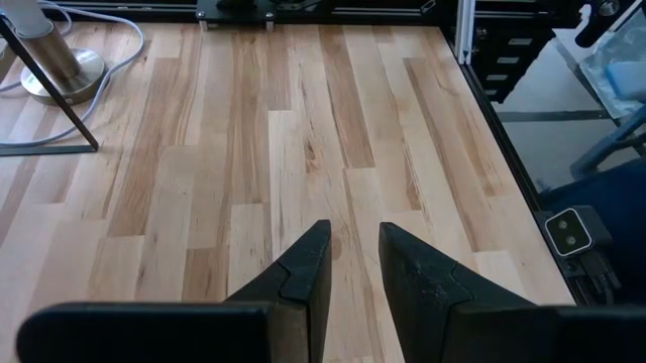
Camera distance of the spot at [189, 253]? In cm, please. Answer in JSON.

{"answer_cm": 33.5}

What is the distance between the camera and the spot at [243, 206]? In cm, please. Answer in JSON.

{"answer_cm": 36.9}

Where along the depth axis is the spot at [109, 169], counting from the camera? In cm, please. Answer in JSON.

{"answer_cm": 37.7}

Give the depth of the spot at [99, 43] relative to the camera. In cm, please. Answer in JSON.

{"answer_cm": 48.6}

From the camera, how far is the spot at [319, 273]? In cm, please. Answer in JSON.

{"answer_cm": 7.2}

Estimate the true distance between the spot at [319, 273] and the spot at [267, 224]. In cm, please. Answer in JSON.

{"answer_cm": 29.6}

